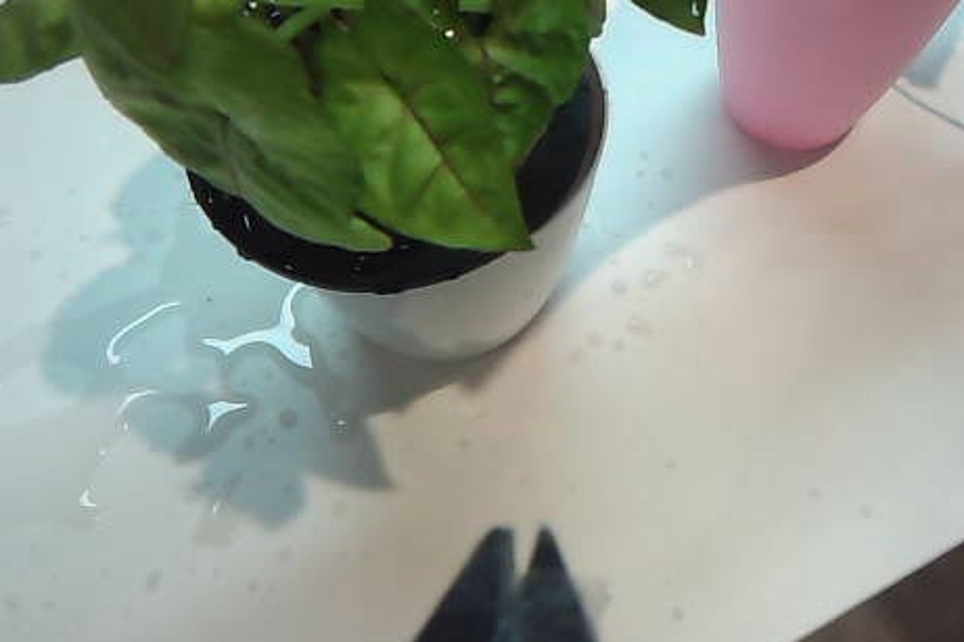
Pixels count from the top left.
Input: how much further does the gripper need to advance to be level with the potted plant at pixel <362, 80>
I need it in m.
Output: About 0.139 metres
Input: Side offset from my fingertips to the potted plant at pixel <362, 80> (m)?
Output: 0.051 metres to the left
